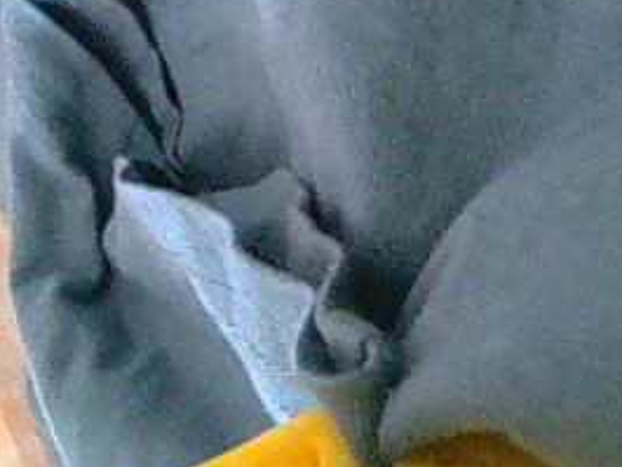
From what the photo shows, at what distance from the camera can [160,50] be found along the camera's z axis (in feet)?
0.569

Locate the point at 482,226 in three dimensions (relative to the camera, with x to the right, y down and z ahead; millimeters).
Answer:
(18, -1, 98)

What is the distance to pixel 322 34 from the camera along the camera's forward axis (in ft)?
0.372

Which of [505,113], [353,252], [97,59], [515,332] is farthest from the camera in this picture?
[97,59]

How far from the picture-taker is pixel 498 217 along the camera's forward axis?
0.097m

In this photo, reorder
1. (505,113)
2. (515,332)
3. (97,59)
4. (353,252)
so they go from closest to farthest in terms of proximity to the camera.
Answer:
(515,332) → (505,113) → (353,252) → (97,59)

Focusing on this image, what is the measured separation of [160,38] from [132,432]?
0.078 meters

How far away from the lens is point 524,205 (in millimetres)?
95

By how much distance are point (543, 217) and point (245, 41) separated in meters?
0.074

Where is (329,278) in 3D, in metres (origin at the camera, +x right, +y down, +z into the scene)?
(0.003, 0.006, 0.129)

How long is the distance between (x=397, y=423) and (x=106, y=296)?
13.1 cm

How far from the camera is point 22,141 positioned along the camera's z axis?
194mm

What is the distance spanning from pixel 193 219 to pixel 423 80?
0.063 meters

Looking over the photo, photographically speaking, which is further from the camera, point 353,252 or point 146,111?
point 146,111

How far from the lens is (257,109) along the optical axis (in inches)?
6.07

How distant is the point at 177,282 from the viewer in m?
0.187

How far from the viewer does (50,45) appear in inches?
7.19

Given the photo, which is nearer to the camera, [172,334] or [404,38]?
[404,38]

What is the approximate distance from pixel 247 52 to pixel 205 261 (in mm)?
36

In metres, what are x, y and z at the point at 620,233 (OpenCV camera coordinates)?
(0.028, 0.000, 0.083)

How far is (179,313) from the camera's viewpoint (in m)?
0.191

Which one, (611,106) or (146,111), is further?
(146,111)

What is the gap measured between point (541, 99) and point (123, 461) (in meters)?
0.122
